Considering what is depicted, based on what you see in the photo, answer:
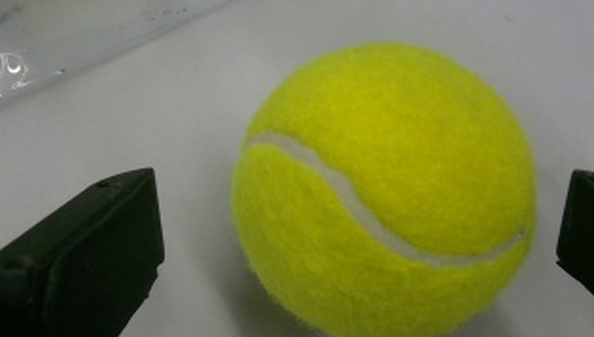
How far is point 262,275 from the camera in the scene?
3.31 inches

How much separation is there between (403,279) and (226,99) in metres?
0.095

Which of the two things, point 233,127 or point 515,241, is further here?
point 233,127

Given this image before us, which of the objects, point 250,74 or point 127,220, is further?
point 250,74

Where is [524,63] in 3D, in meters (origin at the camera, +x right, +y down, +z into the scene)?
(0.083, -0.038, 0.143)

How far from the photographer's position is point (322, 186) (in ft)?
0.224

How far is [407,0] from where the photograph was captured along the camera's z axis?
0.506 ft

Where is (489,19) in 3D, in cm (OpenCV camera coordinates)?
(7.3, -5.7, 15.0)

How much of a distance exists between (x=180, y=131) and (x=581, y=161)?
0.134 meters

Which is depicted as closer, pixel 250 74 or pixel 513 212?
pixel 513 212

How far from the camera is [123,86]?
14.5 cm

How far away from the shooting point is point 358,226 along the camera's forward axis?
0.218 ft

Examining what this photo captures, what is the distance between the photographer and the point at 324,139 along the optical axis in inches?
2.74

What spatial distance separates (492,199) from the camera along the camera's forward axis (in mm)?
67

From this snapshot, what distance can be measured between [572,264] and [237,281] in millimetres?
86

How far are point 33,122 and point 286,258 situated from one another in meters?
0.114

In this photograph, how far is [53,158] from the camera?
0.137 meters
